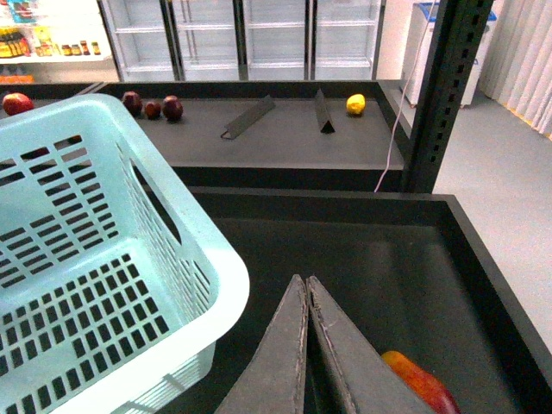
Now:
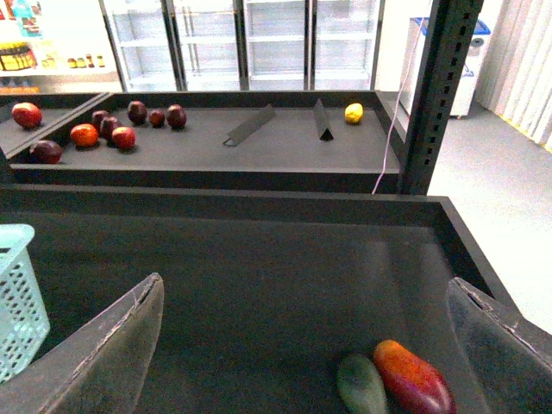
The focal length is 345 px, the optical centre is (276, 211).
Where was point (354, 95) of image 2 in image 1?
[355, 85]
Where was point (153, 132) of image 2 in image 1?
[148, 124]
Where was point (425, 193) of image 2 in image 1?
[430, 191]
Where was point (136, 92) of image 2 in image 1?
[131, 82]
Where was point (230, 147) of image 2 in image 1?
[228, 141]
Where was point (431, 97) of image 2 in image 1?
[439, 91]
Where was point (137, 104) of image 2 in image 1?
[132, 95]
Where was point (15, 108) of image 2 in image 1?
[5, 98]
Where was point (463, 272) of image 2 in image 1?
[469, 274]
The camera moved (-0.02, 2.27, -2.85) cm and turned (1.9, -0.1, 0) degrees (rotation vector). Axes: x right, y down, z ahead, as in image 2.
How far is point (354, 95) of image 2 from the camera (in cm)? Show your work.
Same point in image 1: (355, 85)
Lens distortion: small
Corrected for the turn = (355, 85) rotated by (-1.9, 0.1, 0) degrees = (355, 98)
Disparity in y = 98 - 95 = 3 px, too small to triangulate
Depth ≈ 147.6 cm
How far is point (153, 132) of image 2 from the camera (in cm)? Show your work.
Same point in image 1: (148, 124)
Lens distortion: small
Corrected for the turn = (148, 124) rotated by (-1.9, 0.1, 0) degrees = (150, 136)
Disparity in y = 136 - 132 = 4 px, too small to triangulate
Depth ≈ 129.8 cm
